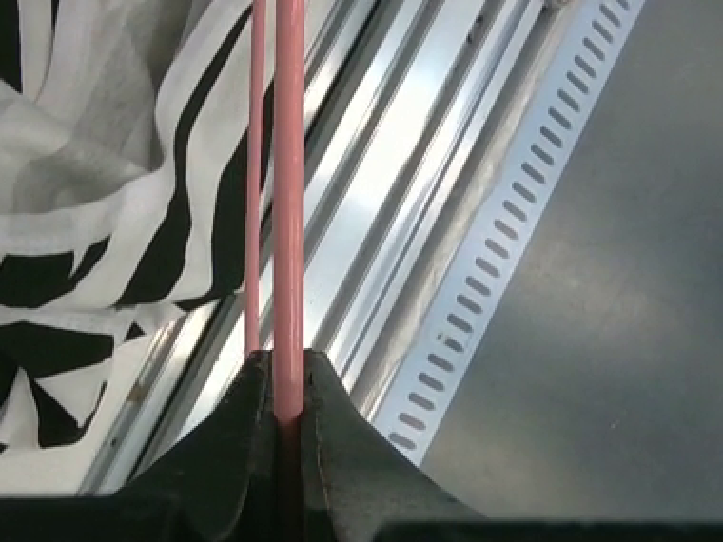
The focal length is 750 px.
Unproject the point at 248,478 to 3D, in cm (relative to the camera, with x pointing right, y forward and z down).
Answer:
(-1.3, 8.4, 2.4)

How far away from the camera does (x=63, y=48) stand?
0.259 meters

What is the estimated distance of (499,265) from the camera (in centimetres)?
39.7

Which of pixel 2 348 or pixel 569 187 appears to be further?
pixel 569 187

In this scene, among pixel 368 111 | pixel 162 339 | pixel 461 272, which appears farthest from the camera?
pixel 461 272

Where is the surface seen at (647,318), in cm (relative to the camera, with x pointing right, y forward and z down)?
(16.9, 45.9, 2.8)

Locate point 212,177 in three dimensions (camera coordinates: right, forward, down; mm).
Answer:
(-57, 280, -36)

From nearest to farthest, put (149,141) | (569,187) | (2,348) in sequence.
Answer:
(2,348)
(149,141)
(569,187)

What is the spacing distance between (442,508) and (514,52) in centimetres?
34.1

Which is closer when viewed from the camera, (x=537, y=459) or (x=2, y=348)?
(x=2, y=348)

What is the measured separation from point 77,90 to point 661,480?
0.418 m

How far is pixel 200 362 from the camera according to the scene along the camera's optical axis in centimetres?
32.3

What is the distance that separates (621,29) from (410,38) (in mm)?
133

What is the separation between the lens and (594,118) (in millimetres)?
417

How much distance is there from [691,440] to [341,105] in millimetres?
326

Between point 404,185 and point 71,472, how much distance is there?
200 mm

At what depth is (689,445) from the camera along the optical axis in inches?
19.52

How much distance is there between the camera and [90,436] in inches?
11.89

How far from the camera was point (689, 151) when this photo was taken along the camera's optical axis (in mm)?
458

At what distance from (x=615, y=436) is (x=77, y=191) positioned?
35.8 centimetres

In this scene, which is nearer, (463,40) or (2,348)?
(2,348)

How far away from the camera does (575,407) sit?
1.445 feet

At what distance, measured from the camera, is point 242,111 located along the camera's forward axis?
288mm
